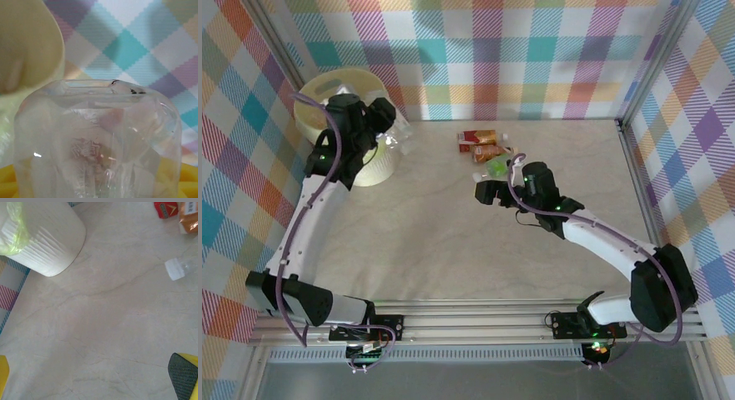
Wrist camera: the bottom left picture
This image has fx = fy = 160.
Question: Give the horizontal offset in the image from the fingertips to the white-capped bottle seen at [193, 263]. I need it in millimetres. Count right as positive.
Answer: 145

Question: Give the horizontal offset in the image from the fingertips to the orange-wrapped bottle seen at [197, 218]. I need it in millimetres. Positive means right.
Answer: 161

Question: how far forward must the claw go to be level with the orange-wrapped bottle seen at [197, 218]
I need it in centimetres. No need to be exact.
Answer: 20

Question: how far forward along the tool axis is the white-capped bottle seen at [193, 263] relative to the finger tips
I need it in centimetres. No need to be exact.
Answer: 15

